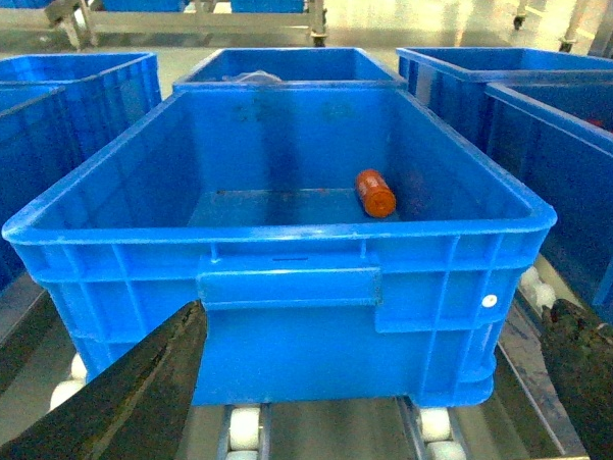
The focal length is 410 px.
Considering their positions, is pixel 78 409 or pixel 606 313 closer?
pixel 78 409

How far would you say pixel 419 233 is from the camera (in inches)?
8.59

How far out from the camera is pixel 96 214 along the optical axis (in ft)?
1.029

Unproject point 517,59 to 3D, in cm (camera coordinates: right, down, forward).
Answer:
(50.0, -40.4, 95.9)

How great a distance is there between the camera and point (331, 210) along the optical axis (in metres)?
0.602

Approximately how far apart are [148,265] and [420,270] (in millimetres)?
154

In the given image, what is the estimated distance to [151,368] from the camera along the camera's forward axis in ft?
0.247

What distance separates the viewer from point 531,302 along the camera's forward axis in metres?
0.437

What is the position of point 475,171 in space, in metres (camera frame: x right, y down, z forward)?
(0.133, -0.046, 0.317)

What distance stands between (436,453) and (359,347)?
0.332 ft

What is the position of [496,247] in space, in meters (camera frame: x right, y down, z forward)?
(0.107, 0.010, 0.226)

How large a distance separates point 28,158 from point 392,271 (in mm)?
498

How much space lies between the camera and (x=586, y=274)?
41.9 centimetres

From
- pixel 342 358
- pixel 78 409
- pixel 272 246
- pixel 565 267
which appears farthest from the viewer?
pixel 565 267

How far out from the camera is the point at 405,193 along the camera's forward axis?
53.0 cm

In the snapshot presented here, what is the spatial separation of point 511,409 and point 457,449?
68mm

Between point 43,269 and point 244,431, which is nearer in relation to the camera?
point 43,269

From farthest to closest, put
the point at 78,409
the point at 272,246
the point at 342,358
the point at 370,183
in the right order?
the point at 370,183, the point at 342,358, the point at 272,246, the point at 78,409

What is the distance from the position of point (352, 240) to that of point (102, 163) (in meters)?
0.220

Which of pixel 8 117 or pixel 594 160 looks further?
pixel 8 117

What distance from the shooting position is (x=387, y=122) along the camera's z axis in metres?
0.610

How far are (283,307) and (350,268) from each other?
0.176ft

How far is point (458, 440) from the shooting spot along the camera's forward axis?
0.959 feet
